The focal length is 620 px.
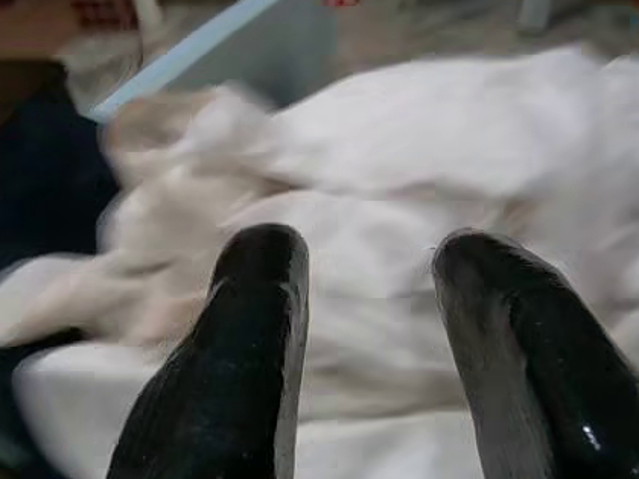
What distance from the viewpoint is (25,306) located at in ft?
0.751

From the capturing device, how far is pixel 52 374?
213 millimetres

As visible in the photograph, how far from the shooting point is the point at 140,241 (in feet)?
0.758

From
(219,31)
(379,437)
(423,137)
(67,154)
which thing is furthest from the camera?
(219,31)

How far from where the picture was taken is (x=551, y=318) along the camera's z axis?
6.8 cm

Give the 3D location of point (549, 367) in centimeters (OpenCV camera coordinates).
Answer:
(2.4, 1.3, 6.3)

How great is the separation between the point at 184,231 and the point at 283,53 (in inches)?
9.94

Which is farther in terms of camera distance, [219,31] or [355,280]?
[219,31]

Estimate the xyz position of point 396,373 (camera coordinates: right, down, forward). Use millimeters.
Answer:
(24, 41, 191)

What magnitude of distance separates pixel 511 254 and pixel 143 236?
173 millimetres

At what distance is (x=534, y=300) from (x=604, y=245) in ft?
0.463

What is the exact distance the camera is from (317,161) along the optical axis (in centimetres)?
22.9

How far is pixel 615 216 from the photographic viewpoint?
0.655 feet

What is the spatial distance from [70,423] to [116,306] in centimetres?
4.1

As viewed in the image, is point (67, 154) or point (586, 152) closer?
point (586, 152)

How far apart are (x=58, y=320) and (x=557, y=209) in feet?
0.580

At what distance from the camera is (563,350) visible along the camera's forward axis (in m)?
0.064

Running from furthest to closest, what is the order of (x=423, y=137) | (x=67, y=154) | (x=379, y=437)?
(x=67, y=154) → (x=423, y=137) → (x=379, y=437)

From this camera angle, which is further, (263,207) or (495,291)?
(263,207)

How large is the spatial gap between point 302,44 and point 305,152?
257mm

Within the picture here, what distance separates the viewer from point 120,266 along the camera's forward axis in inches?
9.00

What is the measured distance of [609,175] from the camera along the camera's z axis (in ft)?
0.680

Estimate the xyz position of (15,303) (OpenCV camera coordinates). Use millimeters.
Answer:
(-108, 23, 230)
